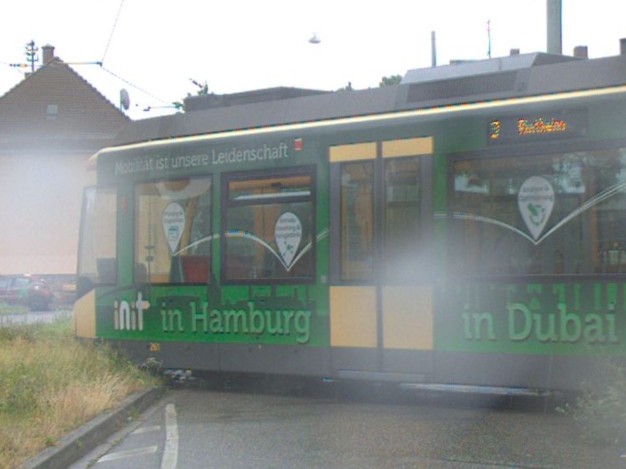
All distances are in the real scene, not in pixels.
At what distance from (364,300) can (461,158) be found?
203cm

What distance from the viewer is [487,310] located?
47.9ft

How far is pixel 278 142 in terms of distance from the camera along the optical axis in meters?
17.1

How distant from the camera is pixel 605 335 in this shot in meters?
13.5

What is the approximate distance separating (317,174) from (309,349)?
1.86 metres

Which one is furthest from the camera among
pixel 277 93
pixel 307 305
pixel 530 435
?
pixel 277 93

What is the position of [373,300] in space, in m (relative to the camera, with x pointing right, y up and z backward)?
(0.65, -0.67, -15.70)

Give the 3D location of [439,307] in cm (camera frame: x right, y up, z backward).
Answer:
(130, -71, -1504)

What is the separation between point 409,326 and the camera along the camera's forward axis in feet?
50.5

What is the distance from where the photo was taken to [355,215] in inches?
659

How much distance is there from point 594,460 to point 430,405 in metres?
4.82

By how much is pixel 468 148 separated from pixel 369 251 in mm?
1725

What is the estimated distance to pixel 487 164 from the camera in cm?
1765

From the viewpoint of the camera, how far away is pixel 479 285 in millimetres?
14656

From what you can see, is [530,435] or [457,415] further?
[457,415]

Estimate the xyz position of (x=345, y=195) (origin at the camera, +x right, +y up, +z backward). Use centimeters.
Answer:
(37, 42, -1639)

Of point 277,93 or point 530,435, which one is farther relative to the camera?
point 277,93

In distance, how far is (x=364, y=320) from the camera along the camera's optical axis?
15876mm

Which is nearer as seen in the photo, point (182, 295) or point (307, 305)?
point (307, 305)

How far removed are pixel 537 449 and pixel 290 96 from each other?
24.6 ft

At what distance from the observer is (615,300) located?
1342 centimetres

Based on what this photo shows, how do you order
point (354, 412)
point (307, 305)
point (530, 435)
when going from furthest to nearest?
point (307, 305)
point (354, 412)
point (530, 435)

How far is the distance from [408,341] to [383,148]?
1.97m
